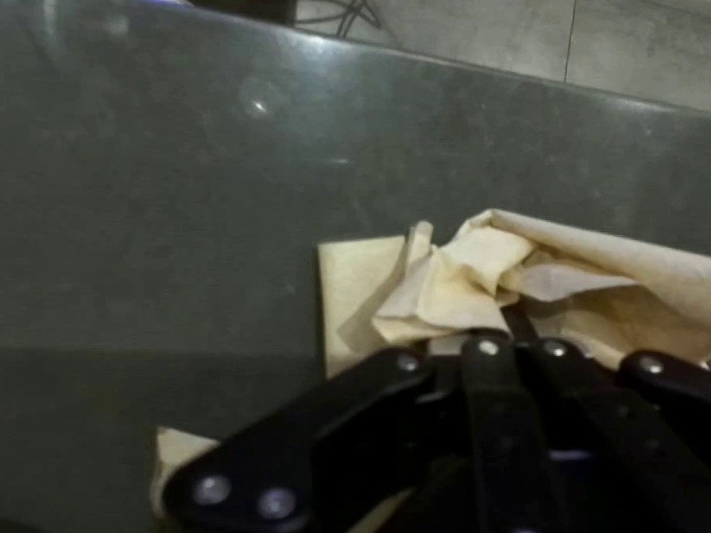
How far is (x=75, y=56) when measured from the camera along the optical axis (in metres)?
0.14

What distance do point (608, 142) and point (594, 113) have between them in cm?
1.0

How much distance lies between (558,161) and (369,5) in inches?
34.91

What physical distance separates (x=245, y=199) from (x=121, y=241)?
33 millimetres

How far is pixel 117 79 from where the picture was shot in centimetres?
14.8

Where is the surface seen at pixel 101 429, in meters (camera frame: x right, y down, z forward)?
(-0.066, 0.043, 0.156)

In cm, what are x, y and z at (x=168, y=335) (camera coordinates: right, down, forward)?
(-4.9, 1.8, 15.7)

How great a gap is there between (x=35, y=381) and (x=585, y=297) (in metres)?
0.14

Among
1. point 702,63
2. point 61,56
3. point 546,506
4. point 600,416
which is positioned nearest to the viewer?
point 546,506

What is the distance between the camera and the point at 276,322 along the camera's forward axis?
164 mm

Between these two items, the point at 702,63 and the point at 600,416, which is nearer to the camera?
the point at 600,416

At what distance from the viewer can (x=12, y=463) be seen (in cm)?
15.3

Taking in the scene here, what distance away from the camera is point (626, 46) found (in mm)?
1092

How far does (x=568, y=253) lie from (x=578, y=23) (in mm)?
1078

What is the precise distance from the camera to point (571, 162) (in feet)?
0.59

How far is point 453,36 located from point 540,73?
181mm

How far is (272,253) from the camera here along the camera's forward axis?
6.35 inches

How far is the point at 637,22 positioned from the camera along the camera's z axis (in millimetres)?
1093

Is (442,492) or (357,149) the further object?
(357,149)

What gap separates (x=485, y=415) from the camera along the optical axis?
9.5 cm

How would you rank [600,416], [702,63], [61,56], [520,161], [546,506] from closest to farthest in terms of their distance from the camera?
1. [546,506]
2. [600,416]
3. [61,56]
4. [520,161]
5. [702,63]

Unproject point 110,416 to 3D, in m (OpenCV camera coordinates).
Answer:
(-0.064, 0.039, 0.157)

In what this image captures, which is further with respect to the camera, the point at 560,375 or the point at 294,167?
the point at 294,167
